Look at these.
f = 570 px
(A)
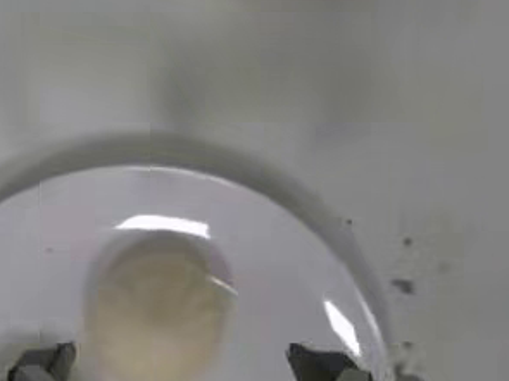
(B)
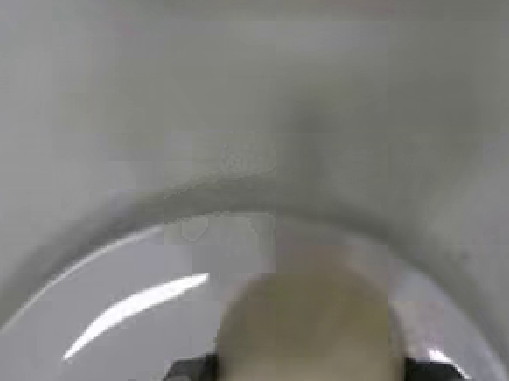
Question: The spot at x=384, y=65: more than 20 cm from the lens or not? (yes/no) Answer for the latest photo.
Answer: yes

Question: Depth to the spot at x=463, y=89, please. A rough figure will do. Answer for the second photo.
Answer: approximately 35 cm

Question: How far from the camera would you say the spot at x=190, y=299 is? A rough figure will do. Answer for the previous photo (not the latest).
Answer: approximately 34 cm

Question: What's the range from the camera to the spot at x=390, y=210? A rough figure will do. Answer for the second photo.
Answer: approximately 34 cm

